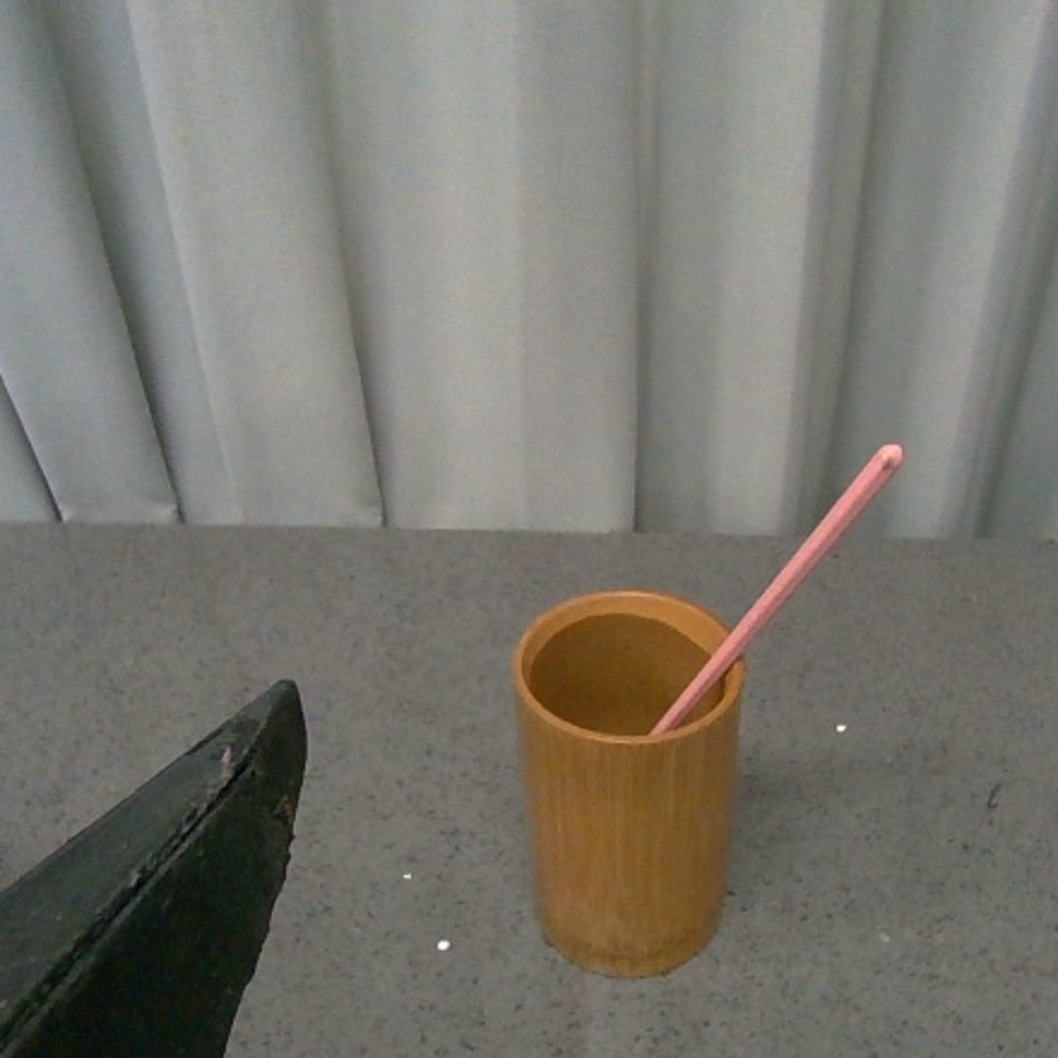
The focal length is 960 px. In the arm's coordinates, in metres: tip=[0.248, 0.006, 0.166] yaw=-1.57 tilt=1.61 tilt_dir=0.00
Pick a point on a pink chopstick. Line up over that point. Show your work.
Pink chopstick: at (886, 458)
Spot straight below the gripper: below the image
Gap right in the image ≈ 0.077 m
Gap up in the image ≈ 0.188 m
Image right, in the arm's axes = (cos(yaw), sin(yaw)) = (cos(-1.57), sin(-1.57)) = (0.001, -1.000)
Image up, in the arm's axes = (-sin(yaw), cos(yaw)) = (1.000, 0.001)
Move = gap right × image right + gap up × image up = 0.077 × (0.001, -1.000) + 0.188 × (1.000, 0.001) = (0.188, -0.077) m
Target = tip + move = (0.248, 0.006) + (0.188, -0.077) = (0.436, -0.071) m
Distance to move = √(0.188² + (-0.077)²) = 0.203 m
Already lined up (within 0.02 m)? 0.203 ≥ 0.02, so no
